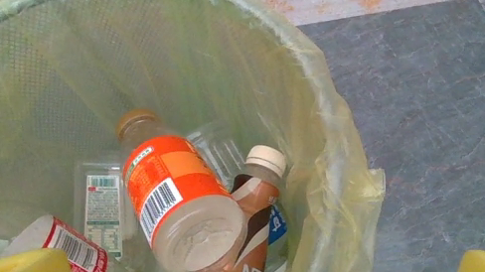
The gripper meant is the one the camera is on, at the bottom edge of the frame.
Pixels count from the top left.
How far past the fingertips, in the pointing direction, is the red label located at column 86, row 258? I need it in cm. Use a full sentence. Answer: Projected onto the approach axis, the distance from the fingertips to the red label located at column 86, row 258 comes to 11.6 cm.
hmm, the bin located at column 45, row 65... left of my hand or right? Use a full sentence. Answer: To center on the bin located at column 45, row 65, the arm must translate left.
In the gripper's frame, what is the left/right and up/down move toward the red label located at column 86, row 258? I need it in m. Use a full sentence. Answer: In the gripper frame, pointing the fingers straight at the red label located at column 86, row 258 calls for a shift of 0.113 m to the left and 0.115 m down.
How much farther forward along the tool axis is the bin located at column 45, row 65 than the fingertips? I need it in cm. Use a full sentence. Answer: Moving straight along its axis, the tool tip reaches the level of the bin located at column 45, row 65 after 19.9 cm.
